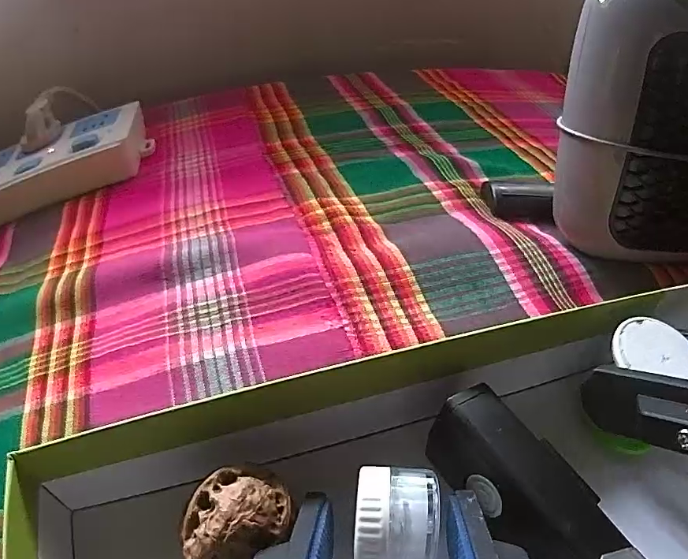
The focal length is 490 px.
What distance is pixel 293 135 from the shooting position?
0.984 ft

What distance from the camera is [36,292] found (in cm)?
19.8

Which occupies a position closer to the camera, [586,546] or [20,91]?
[586,546]

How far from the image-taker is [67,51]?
34.1cm

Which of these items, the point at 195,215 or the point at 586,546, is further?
the point at 195,215

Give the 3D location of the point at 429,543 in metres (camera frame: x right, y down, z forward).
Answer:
(0.019, 0.058, 0.095)

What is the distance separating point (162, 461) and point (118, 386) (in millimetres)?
52

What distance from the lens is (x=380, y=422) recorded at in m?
0.132

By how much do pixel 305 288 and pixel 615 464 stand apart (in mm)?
129

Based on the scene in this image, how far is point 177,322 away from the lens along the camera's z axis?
0.178 m

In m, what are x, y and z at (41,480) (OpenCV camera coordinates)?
(-0.085, 0.049, 0.106)

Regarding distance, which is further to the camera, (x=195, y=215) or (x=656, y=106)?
(x=195, y=215)

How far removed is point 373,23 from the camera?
415 millimetres

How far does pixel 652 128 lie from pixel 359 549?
0.172m

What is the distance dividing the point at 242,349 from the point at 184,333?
0.025 metres

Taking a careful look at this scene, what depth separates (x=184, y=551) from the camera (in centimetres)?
9.5

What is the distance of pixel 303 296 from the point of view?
186 millimetres

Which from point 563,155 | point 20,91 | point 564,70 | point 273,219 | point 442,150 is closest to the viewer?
point 563,155

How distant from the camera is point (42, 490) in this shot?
4.18 inches

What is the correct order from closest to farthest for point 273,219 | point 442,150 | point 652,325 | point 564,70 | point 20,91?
point 652,325
point 273,219
point 442,150
point 20,91
point 564,70

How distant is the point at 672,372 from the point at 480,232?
0.110 meters

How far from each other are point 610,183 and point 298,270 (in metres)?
0.129

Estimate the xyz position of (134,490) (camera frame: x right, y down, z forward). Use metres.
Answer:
(-0.062, 0.057, 0.120)
